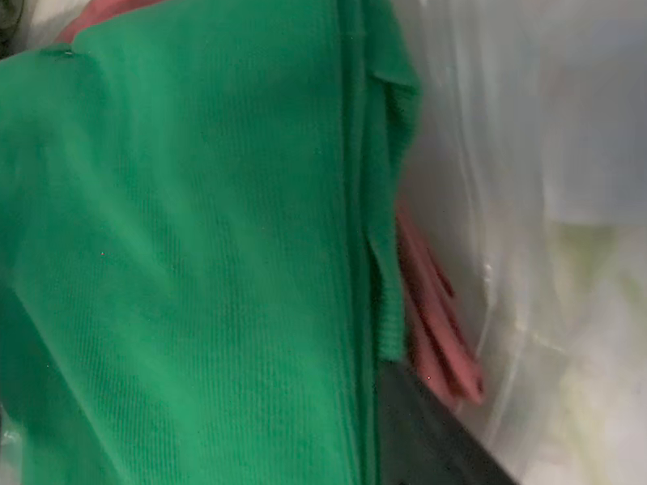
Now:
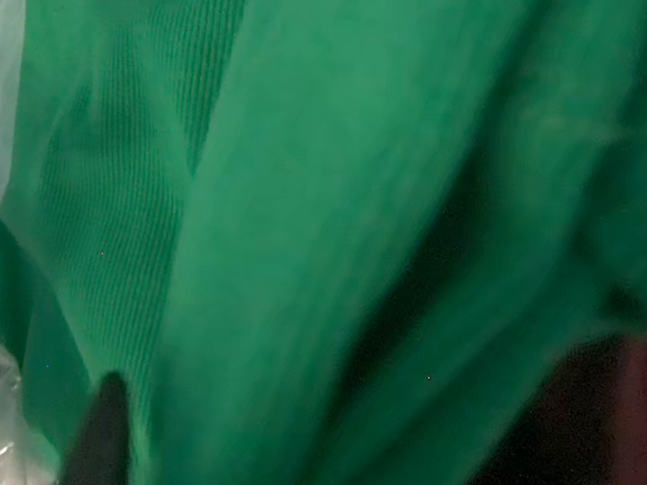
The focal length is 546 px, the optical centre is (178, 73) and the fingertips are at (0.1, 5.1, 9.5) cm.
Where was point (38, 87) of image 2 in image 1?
out of view
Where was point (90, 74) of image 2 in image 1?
[29, 122]
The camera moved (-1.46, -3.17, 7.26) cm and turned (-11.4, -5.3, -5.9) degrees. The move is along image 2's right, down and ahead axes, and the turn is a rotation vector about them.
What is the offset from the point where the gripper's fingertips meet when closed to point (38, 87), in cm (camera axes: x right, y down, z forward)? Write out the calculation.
Match in image 1: out of view, so can't triangulate
Estimated depth ≈ 15.9 cm
Right of the camera = (x - centre x) * depth / focal length = (38 - 178) * 15.9 / 546 = -4.1 cm
Down from the camera = (y - centre y) * depth / focal length = (87 - 73) * 15.9 / 546 = 0.4 cm
From the fingertips = (right, down, depth) - fingertips = (-4.1, 0.4, 15.9) - (0.1, 5.1, 9.5) = (-4.2, -4.7, 6.4) cm
Would the fingertips close on that exact spot? no
